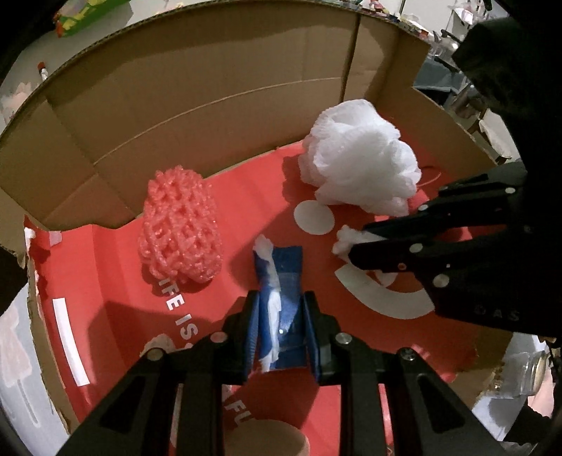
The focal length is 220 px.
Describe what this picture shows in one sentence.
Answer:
A black gripper reaches into an open cardboard box with a red bottom, which holds a small blue packet, an item in pinkish-red foam netting and a bunched-up white plastic bag, while another black robotic gripper or hand reaches in from the right.
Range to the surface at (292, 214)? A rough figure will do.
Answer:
159 mm
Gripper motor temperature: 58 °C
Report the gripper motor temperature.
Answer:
The gripper motor temperature is 58 °C.
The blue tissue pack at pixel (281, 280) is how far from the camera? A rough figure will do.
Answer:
118 mm
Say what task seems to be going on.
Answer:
The gripper seems to be picking up or placing a small blue packet in a cardboard box.
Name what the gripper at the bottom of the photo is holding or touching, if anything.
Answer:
It has a small blue packet between its black fingers.
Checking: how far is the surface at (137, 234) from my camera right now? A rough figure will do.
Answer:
146 mm
